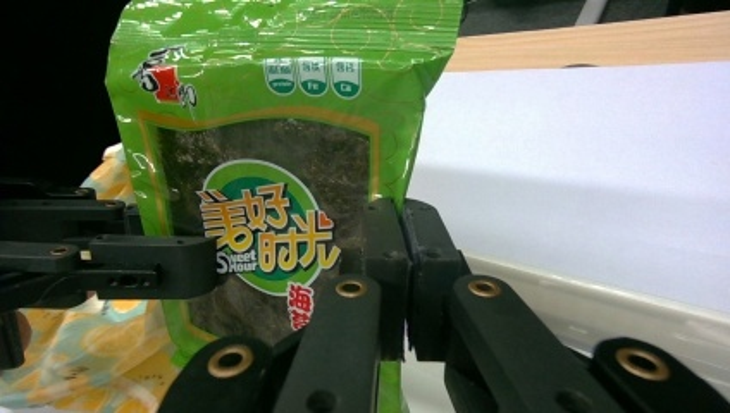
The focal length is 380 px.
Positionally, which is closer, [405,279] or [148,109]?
[405,279]

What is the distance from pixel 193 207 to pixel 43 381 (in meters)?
0.23

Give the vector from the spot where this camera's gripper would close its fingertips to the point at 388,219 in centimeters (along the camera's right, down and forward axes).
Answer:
(-0.3, -0.3, -2.0)

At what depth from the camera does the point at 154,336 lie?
0.23m

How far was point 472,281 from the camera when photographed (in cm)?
7.1

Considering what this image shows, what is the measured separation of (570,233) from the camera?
21.3 centimetres

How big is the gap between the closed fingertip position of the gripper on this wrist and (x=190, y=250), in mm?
75

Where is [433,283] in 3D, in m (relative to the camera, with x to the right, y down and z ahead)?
(0.014, 0.015, 0.074)

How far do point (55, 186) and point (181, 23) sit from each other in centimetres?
11.6

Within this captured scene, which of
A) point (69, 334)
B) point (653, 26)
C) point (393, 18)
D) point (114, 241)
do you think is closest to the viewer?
point (393, 18)

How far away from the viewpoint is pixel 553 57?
34.0 centimetres

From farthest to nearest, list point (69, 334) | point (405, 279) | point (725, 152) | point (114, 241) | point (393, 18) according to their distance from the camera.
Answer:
1. point (69, 334)
2. point (725, 152)
3. point (114, 241)
4. point (393, 18)
5. point (405, 279)

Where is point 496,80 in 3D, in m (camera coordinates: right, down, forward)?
(0.114, -0.109, 0.321)

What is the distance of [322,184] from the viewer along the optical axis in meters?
0.11

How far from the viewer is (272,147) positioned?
0.11 m

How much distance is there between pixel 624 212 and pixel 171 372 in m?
0.29

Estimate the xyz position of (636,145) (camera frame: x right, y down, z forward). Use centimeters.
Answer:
(16.9, -3.8, 23.1)

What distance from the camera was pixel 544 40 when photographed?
361 mm

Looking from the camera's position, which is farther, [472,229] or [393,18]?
[472,229]

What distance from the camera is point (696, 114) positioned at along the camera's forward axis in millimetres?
228

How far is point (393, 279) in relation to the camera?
0.248 feet

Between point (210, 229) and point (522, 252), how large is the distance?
0.17m

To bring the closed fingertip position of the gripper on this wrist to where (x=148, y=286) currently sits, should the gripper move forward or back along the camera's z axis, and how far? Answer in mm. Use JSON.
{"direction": "forward", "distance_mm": 20}

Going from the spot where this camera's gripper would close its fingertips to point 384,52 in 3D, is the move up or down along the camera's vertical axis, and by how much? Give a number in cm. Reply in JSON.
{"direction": "up", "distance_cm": 4.6}

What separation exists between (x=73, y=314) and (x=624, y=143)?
44.4 cm
